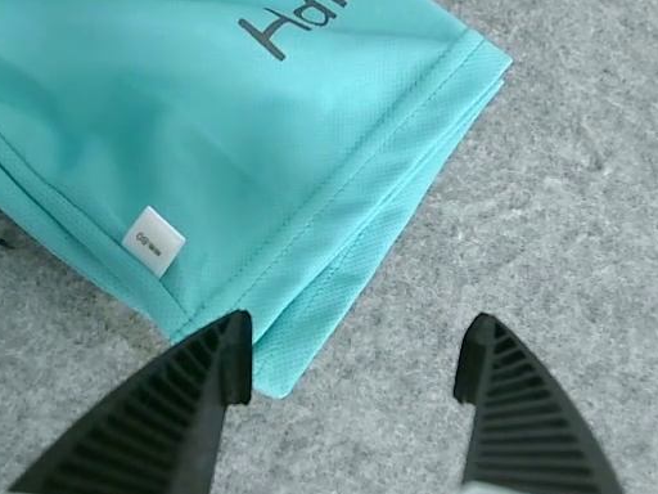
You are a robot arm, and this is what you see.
> Distance of the spot at pixel (266, 13) from the lens? Round it. Tell me briefly.
The camera is 18 cm from the spot at pixel (266, 13).
> From the camera's point of view, which is nearer: the spot at pixel (40, 398) or the spot at pixel (476, 225)? Tell me briefly.
The spot at pixel (40, 398) is closest.
> In this image, is the spot at pixel (183, 396) over 20 cm away from the camera? Return a boolean.
false
> Please estimate how far the spot at pixel (183, 396) lies from the spot at pixel (46, 391). Round it. Tell me briefly.
Estimated: 10 cm.
> What's the range from the camera to the spot at pixel (657, 241)? Round it. Tell me briefly.
Estimated at 23 cm.
